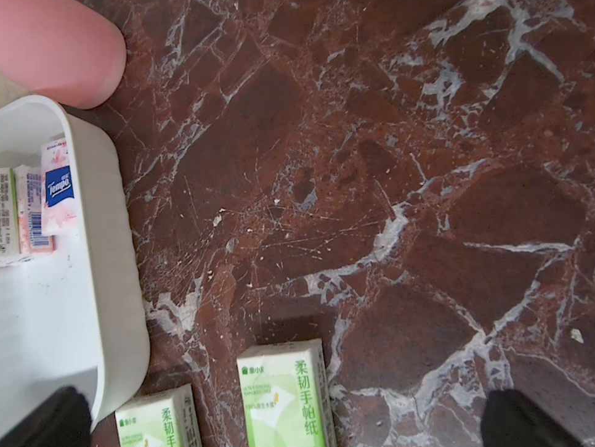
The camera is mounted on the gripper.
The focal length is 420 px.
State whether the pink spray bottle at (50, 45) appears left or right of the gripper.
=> left
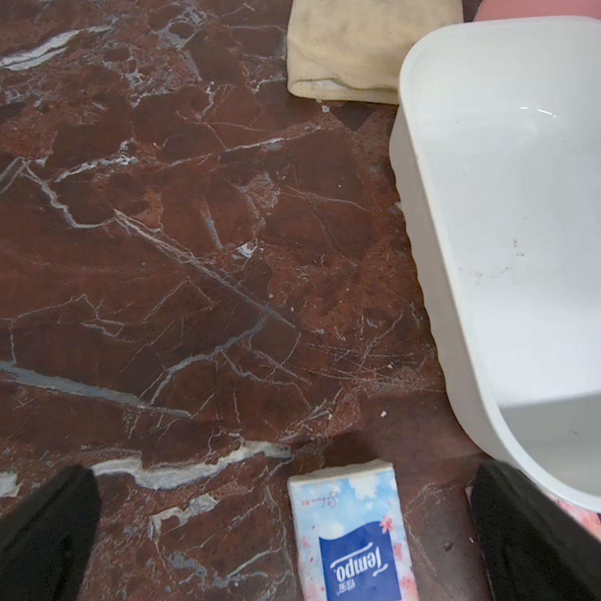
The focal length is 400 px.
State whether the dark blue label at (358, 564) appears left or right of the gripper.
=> right
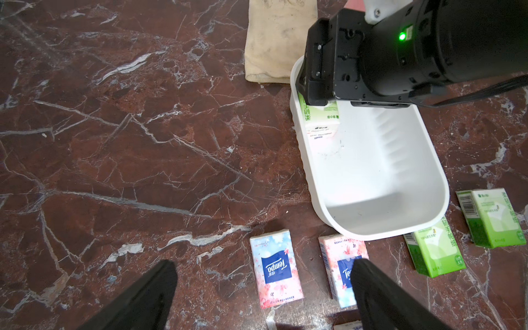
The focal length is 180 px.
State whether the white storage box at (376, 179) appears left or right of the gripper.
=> right
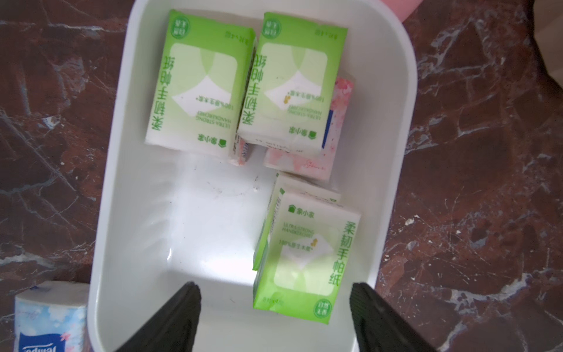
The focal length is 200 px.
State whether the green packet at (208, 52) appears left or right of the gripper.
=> left
